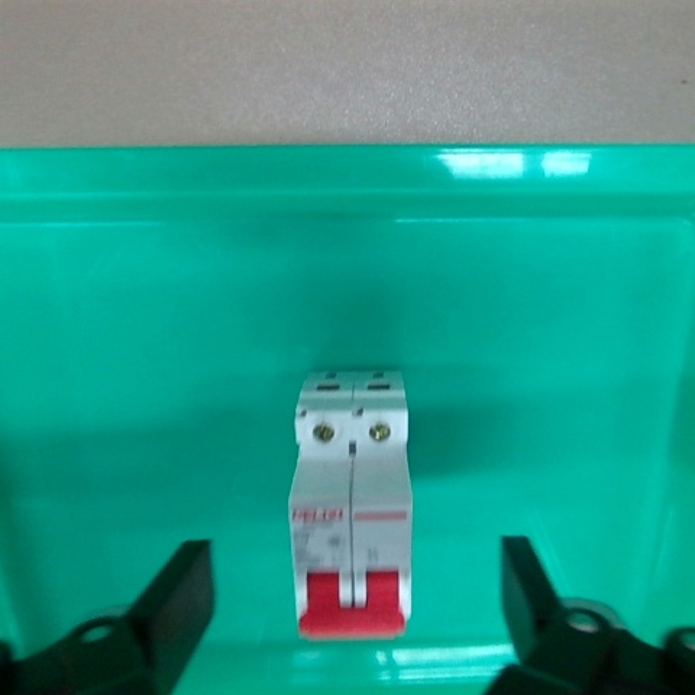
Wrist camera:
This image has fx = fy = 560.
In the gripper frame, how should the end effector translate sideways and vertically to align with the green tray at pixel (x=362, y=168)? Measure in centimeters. Right: 0.2 cm and up: 11.3 cm
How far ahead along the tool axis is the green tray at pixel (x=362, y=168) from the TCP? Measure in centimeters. Around 1.6 cm
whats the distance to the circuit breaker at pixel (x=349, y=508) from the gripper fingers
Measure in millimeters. Around 15 mm
